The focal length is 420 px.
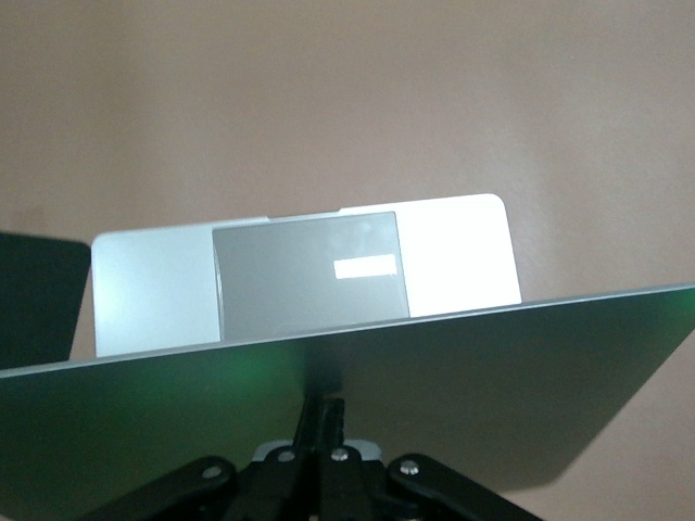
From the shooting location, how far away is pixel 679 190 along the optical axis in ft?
1.112

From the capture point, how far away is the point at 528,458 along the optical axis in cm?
24.2

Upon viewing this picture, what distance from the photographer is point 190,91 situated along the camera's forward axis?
32.7 cm

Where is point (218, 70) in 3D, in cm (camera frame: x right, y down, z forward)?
(-10.5, -15.5, 33.2)

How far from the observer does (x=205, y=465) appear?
0.363 ft

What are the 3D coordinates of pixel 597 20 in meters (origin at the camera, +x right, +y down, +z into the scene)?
(0.214, -0.213, 0.362)

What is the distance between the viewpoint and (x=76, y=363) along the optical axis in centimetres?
13.2

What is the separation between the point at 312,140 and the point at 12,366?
10.39 inches

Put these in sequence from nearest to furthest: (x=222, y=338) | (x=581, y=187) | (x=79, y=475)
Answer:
(x=79, y=475) → (x=222, y=338) → (x=581, y=187)

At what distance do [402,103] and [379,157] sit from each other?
5.1 centimetres

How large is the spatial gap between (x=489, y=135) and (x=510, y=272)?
0.371 ft

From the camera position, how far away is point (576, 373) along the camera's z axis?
177mm

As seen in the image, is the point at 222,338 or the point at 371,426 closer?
the point at 371,426

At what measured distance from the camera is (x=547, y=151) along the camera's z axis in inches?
13.28

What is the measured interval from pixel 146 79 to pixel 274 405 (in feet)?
0.954

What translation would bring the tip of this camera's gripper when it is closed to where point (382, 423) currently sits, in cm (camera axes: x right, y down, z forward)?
(2.4, 0.7, 1.8)

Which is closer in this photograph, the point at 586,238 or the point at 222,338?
the point at 222,338

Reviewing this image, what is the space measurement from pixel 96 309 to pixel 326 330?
227mm

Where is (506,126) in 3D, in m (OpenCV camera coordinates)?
(0.126, -0.112, 0.339)

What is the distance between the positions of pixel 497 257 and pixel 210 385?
0.237 meters

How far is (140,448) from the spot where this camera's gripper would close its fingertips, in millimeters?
75

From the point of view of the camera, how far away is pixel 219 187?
316 millimetres

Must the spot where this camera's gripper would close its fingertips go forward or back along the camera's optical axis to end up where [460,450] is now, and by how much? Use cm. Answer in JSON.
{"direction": "forward", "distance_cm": 5.3}

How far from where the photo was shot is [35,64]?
1.059ft

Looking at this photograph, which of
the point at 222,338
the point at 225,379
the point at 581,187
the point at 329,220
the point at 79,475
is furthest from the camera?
the point at 581,187

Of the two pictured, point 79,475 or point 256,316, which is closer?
point 79,475

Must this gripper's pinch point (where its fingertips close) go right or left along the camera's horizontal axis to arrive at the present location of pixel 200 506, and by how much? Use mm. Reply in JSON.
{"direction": "left", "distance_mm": 27}
